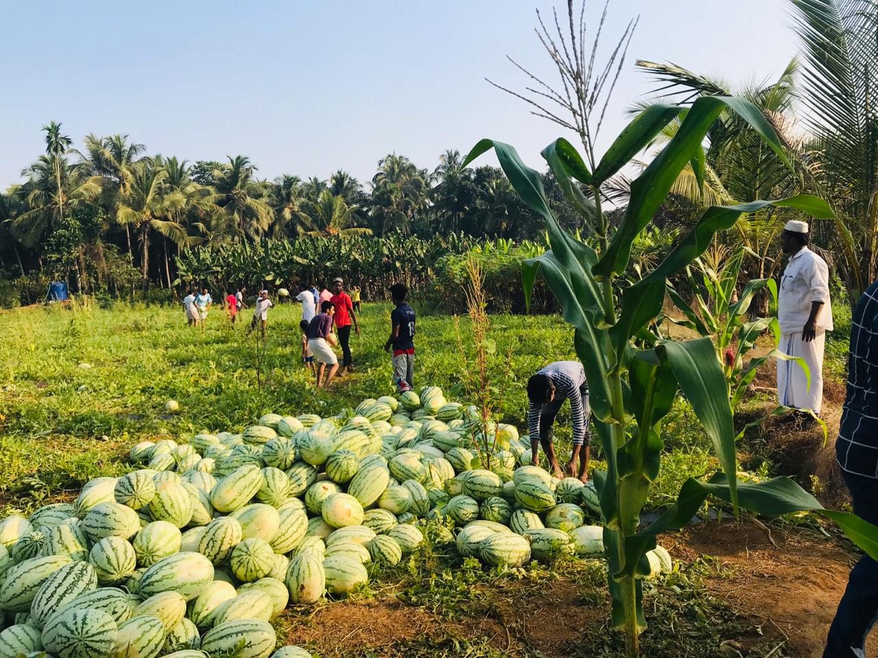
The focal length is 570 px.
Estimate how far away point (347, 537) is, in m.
3.980
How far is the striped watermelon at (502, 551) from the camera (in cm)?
382.4
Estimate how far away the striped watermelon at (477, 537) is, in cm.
397.1
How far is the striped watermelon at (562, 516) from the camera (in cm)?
428.1
